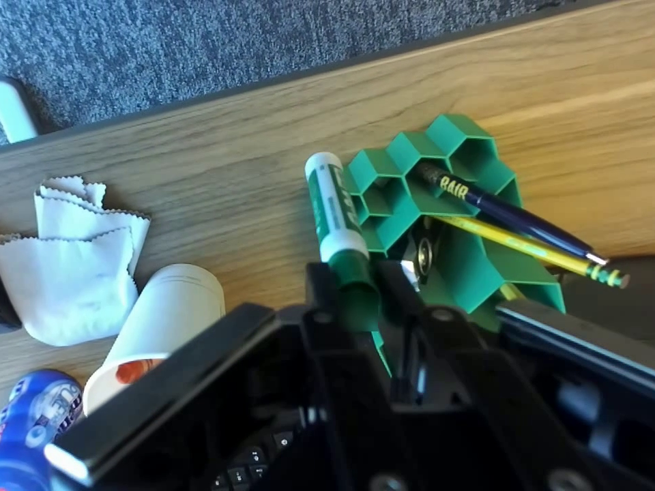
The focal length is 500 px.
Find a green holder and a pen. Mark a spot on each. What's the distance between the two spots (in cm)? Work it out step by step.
Green holder: at (475, 264), depth ≈ 28.1 cm
Pen: at (514, 217), depth ≈ 24.8 cm
Offset in the image plane ≈ 2.6 cm
Depth offset = 28.1 - 24.8 = 3.3 cm
Straight-line distance = √(offset in the image plane² + depth offset²) = √(2.6² + 3.3²) = 4.2 cm
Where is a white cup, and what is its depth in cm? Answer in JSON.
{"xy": [177, 309], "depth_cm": 29.9}
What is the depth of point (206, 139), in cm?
30.8
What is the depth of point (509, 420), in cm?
8.2
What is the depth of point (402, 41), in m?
0.959
